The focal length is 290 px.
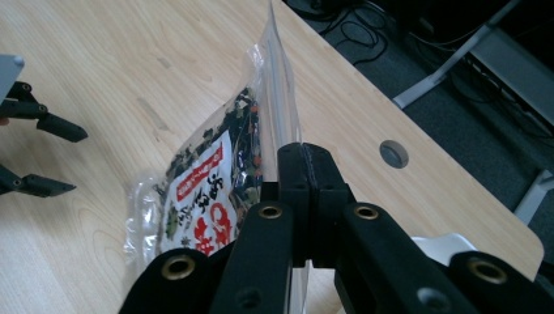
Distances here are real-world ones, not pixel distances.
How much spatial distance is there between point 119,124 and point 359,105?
351mm

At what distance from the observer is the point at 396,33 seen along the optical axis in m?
1.655

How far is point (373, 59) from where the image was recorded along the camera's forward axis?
1501mm

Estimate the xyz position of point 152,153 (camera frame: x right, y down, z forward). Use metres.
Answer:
(-0.151, -0.004, 0.344)

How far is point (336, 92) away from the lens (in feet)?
1.520

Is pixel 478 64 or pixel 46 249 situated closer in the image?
pixel 46 249

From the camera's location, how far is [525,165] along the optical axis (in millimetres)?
1400

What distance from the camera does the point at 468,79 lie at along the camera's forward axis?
1.621 meters

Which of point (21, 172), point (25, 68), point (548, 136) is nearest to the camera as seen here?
point (21, 172)

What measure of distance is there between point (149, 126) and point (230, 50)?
18.3cm

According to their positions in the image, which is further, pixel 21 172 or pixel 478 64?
pixel 478 64

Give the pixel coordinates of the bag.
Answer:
(216,177)

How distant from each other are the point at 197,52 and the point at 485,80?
70.01 inches

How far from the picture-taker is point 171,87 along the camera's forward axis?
0.395 meters

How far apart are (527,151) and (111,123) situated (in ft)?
6.095

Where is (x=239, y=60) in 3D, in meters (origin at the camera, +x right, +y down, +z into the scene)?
(-0.058, -0.151, 0.447)

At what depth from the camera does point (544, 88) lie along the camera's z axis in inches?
46.61

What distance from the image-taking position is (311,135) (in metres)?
0.412
